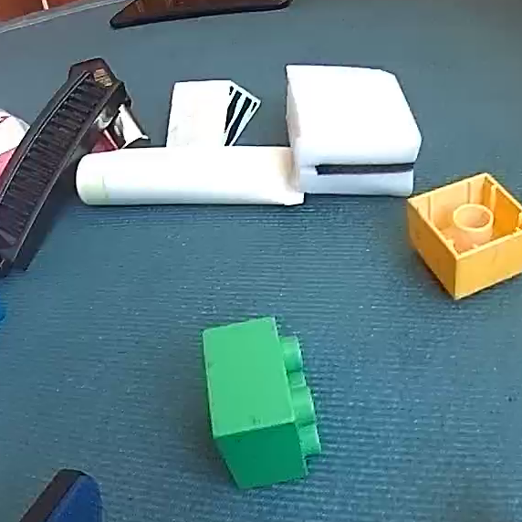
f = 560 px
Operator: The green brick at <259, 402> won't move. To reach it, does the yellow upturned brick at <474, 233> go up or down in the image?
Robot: down
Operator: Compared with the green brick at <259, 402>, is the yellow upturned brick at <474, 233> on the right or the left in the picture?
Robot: right
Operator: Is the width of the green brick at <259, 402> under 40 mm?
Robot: yes
